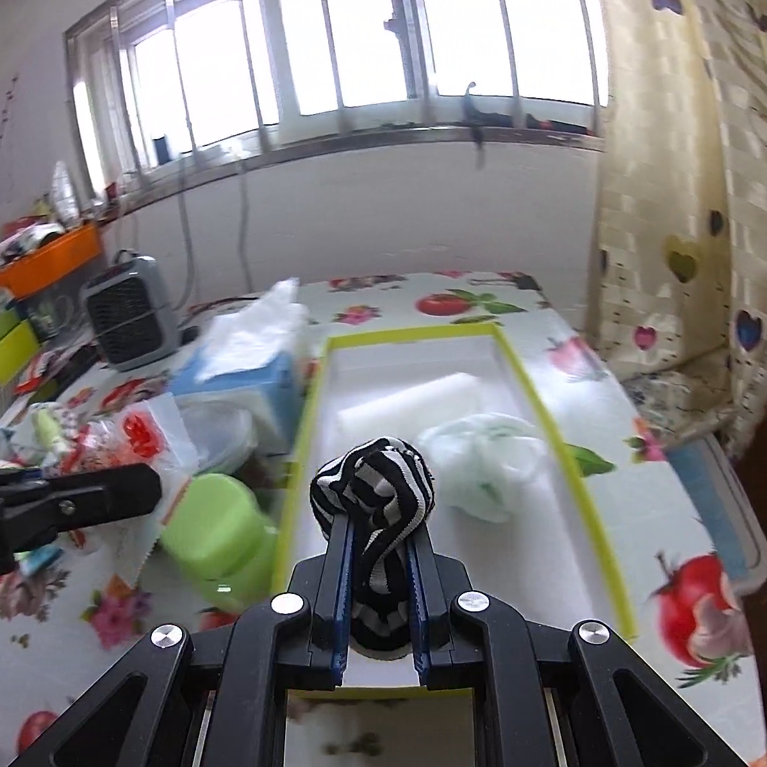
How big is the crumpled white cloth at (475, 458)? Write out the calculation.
Actual span ≈ 5.3 cm
Edges: (454, 507), (495, 414)
Span in pixels = √((495 - 454)² + (507 - 414)²) = 102 px
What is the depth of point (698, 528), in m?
0.170
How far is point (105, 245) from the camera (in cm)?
64.8
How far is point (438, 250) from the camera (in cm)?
60.6
